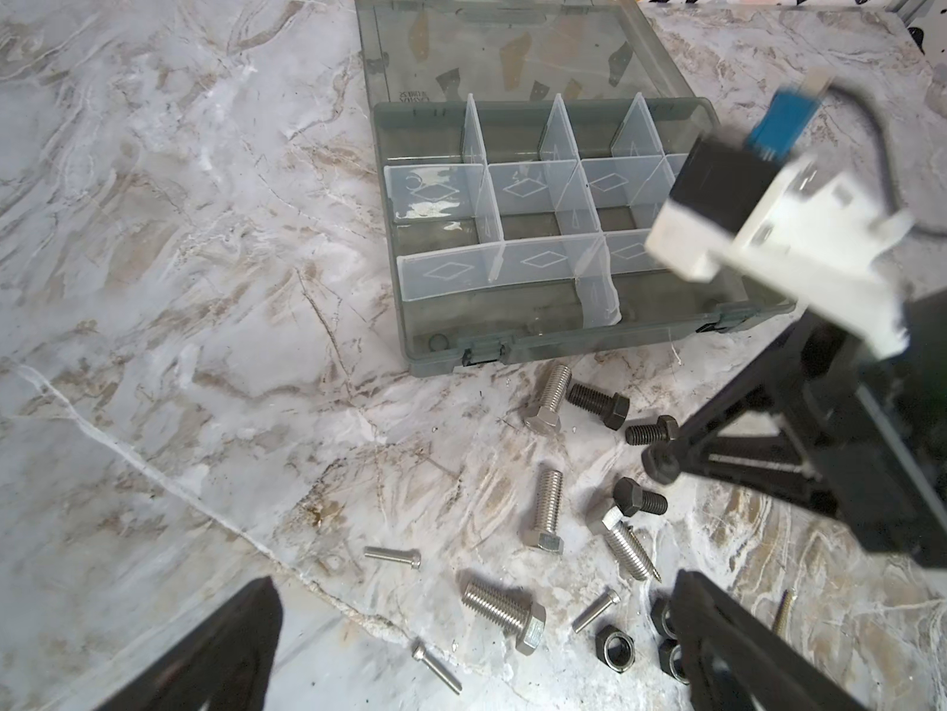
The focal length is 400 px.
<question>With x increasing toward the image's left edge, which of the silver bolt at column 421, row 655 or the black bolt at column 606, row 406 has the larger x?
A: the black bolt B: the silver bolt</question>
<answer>B: the silver bolt</answer>
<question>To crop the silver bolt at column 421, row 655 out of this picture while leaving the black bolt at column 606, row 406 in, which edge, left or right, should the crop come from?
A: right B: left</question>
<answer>B: left</answer>
